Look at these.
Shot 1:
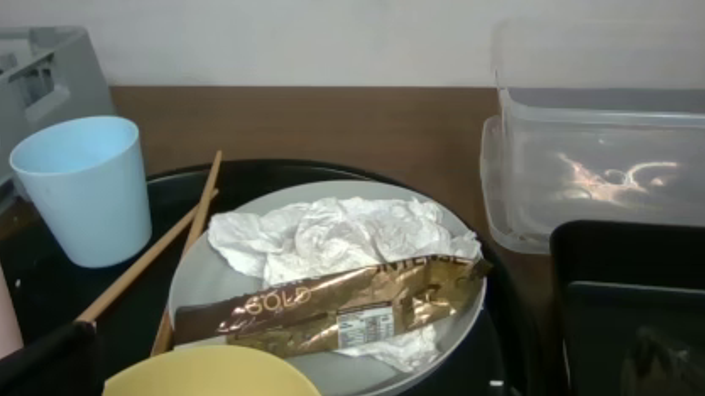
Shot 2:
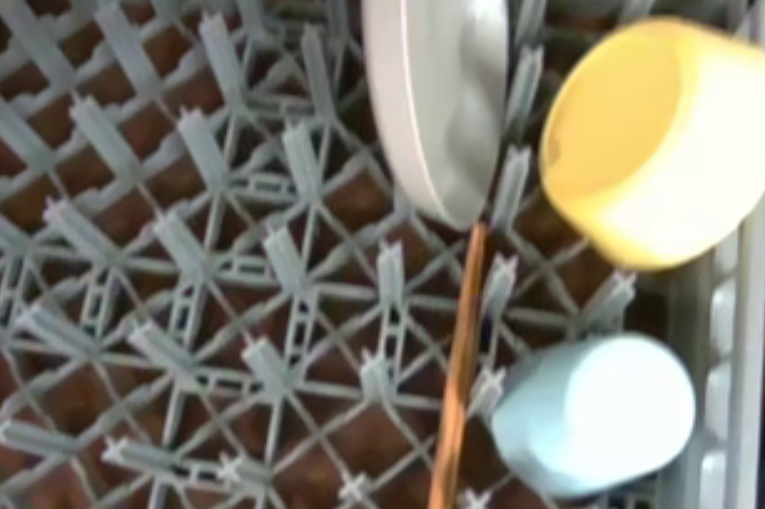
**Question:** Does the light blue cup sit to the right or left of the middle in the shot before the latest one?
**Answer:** Left

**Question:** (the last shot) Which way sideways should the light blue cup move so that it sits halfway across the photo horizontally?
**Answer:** Left

